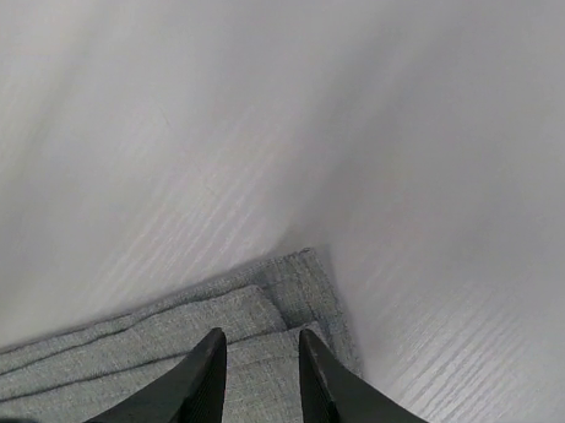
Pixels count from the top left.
Euclidean distance, fingertips → the fabric near (58, 381)?
0.11 m

